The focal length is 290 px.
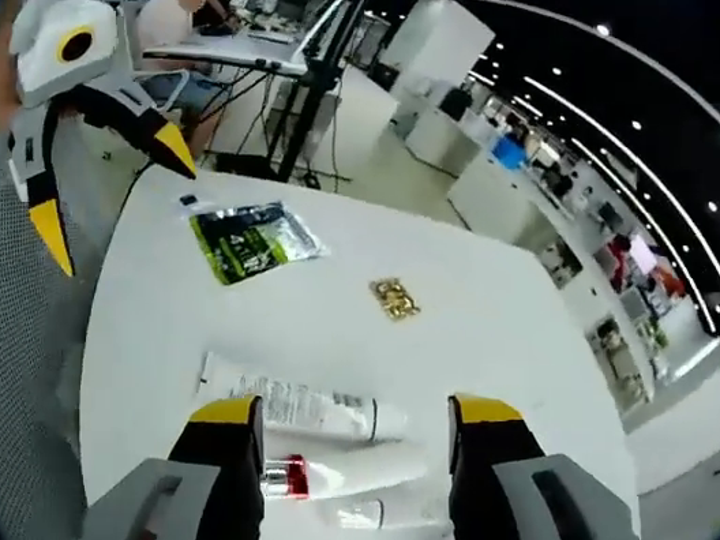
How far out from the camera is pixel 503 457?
61 mm

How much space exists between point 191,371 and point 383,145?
343.9 centimetres

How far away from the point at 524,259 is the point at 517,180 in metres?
2.049

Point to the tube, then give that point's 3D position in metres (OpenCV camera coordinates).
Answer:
(300,398), at (-0.049, 0.108, 0.221)

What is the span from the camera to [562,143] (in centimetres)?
418.5

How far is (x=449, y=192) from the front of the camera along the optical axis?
2.974 m

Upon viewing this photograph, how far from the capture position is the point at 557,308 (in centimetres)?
72.7

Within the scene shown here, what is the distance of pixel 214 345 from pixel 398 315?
0.236m

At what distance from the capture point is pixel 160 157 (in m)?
0.160

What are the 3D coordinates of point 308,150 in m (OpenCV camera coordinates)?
(-0.356, -0.838, 1.883)

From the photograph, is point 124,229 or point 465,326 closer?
point 124,229

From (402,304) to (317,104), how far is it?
18.73 inches

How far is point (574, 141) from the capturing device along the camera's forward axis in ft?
12.991

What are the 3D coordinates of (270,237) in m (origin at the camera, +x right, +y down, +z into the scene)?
(-0.114, -0.041, 0.357)

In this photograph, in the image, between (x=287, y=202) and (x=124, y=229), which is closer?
(x=124, y=229)

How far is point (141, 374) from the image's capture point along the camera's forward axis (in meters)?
0.180

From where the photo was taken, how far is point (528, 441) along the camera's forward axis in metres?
0.064

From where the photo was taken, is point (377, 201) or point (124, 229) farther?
point (377, 201)
